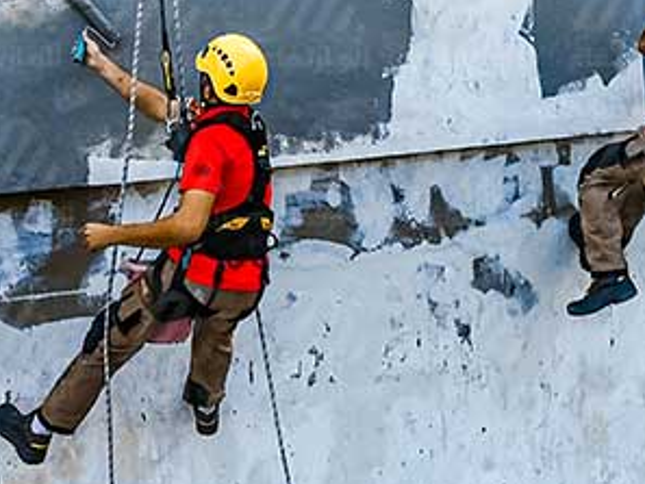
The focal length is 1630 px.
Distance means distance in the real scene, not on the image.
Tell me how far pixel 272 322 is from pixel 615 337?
1.89 metres

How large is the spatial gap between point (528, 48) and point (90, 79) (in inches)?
84.2

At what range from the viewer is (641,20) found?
7.73 meters

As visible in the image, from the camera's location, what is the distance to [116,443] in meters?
6.85

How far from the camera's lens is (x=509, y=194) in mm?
7645

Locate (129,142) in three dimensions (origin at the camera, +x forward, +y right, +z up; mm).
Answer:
(6582, -776, 402)

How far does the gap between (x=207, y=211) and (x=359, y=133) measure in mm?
1413

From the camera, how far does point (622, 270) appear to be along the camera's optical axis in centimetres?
755

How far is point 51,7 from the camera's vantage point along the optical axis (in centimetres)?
638

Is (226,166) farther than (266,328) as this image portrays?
No

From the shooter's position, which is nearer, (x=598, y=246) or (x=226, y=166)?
(x=226, y=166)

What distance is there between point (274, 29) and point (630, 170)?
1844 millimetres

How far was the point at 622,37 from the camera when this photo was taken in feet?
25.3

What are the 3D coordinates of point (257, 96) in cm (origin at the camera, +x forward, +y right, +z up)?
(599, -24, 54)

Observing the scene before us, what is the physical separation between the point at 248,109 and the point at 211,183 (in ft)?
1.11

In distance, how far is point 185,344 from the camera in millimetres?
6980

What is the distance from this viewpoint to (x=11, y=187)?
20.9 feet

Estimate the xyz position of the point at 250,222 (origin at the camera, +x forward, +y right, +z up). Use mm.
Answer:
(6121, -267, 74)

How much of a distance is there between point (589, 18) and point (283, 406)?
91.3 inches

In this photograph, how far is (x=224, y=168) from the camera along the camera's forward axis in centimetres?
596

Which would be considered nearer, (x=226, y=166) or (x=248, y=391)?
(x=226, y=166)
